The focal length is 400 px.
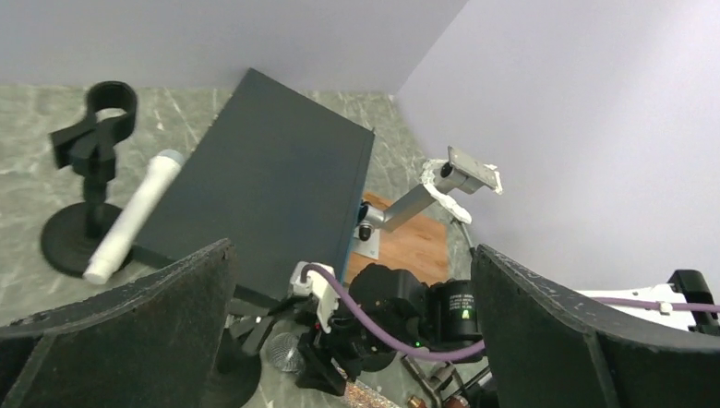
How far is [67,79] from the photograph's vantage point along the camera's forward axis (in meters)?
0.637

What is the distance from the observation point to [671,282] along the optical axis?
401 millimetres

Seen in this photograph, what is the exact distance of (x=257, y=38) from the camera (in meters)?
0.741

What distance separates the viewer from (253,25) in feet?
2.344

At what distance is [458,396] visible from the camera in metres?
0.648

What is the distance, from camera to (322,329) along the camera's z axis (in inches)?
18.73

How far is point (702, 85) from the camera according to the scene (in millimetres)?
620

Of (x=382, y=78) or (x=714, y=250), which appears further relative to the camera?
(x=382, y=78)

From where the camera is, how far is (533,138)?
0.842 m

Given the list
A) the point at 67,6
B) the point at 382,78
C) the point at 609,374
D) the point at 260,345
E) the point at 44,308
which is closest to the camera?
the point at 609,374

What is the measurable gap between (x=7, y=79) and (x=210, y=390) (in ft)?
1.769

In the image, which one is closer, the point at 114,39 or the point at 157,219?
the point at 157,219

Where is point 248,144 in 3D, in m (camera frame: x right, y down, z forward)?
(-0.190, -0.102, 0.687)

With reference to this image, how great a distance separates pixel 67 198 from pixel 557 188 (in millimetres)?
858

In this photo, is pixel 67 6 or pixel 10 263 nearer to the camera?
pixel 10 263

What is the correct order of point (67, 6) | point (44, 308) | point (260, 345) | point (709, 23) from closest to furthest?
point (260, 345)
point (44, 308)
point (67, 6)
point (709, 23)

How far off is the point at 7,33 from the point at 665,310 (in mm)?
859

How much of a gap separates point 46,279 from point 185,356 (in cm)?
51.2

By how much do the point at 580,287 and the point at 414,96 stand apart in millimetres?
614

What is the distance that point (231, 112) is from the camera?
70.7cm

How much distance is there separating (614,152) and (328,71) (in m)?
0.615

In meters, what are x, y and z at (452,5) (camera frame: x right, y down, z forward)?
(0.213, -0.457, 0.903)

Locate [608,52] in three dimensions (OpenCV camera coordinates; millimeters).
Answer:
(456, -279, 711)
